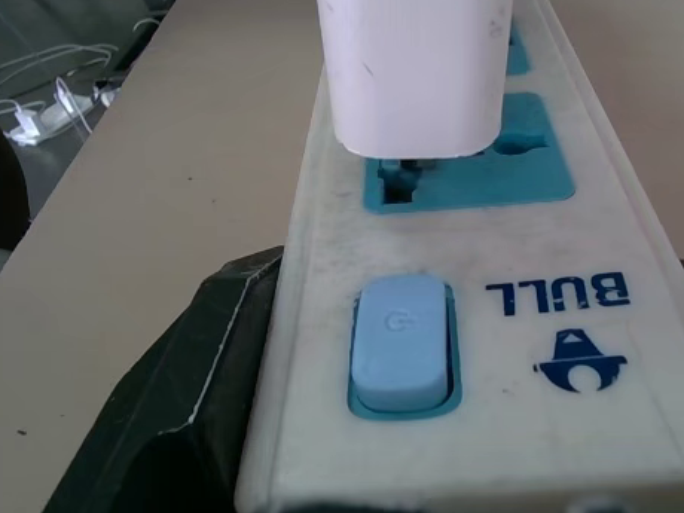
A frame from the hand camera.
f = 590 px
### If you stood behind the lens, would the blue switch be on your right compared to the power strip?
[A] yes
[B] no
B

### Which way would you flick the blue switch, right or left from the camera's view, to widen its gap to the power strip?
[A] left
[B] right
A

